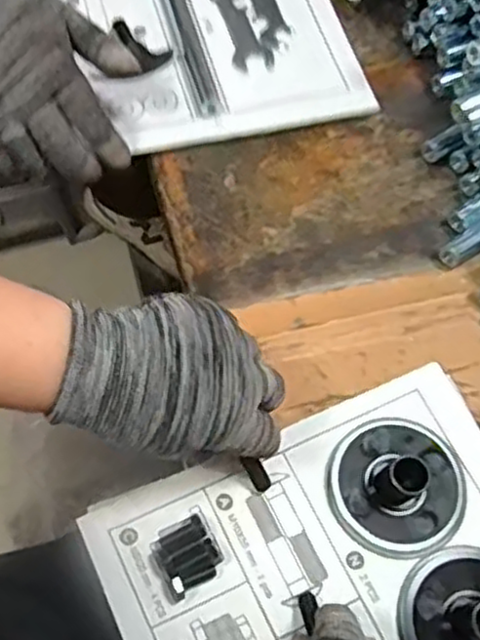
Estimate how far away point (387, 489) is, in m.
0.365
